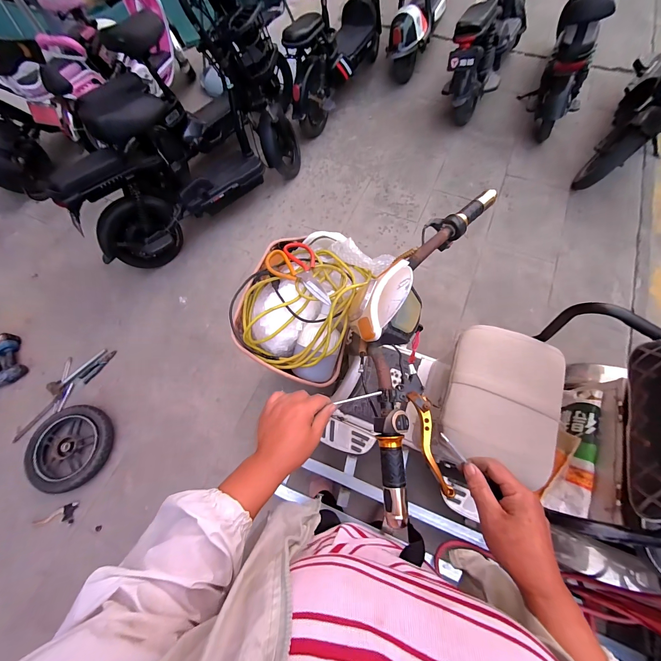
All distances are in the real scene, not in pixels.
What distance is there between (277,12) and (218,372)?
2171 millimetres

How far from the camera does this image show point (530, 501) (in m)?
0.313

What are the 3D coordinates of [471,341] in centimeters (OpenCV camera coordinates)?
(40.4, 3.1, 82.1)

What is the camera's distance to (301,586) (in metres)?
0.211

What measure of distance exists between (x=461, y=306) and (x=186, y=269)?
1501 millimetres

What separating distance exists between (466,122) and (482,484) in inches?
92.82

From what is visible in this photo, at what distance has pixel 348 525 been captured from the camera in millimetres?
412

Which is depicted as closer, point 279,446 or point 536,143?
point 279,446

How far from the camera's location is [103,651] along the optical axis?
210 mm

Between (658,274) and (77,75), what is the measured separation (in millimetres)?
3178

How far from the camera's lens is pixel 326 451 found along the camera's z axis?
3.498ft

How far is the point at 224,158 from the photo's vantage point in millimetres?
1902

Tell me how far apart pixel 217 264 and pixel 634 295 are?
2.212m

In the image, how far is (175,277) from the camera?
1.591 metres

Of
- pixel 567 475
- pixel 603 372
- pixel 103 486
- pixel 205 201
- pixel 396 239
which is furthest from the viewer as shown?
pixel 396 239

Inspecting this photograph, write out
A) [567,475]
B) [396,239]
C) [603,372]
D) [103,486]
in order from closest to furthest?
[567,475] < [603,372] < [103,486] < [396,239]

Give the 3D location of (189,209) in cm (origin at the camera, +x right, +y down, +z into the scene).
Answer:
(-75.7, -65.3, 153.9)

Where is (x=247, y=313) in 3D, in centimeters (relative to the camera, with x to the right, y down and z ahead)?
(-19.2, -3.9, 65.9)

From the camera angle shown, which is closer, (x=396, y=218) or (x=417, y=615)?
(x=417, y=615)

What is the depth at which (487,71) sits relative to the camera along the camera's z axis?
1.766m

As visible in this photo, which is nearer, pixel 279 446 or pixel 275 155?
pixel 279 446

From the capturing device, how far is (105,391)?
132.6cm

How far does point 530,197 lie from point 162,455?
7.887ft
